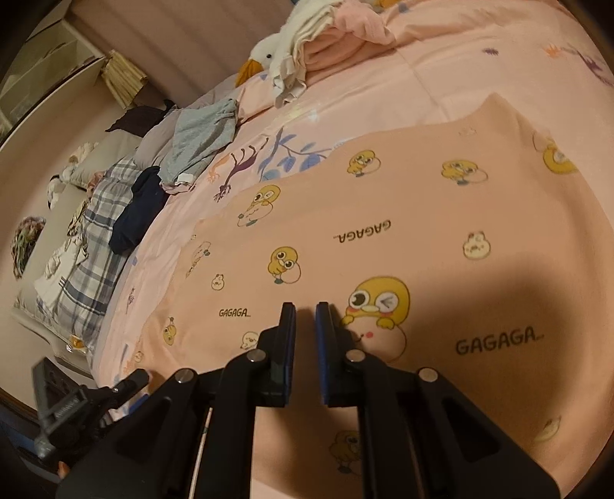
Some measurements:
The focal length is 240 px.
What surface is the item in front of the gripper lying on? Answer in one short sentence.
It is lying on a bed with a pale pink patterned sheet.
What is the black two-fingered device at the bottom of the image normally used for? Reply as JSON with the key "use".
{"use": "grasping and picking up objects"}
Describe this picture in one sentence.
A black two-fingered gripper is held over a peach cloth printed with yellow cartoon ducks, with clothes and other fabric piled up in the background.
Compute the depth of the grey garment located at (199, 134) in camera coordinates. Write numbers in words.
Twenty inches.
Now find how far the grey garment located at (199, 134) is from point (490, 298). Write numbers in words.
Twenty-six inches.
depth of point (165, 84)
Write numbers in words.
Forty-two inches.
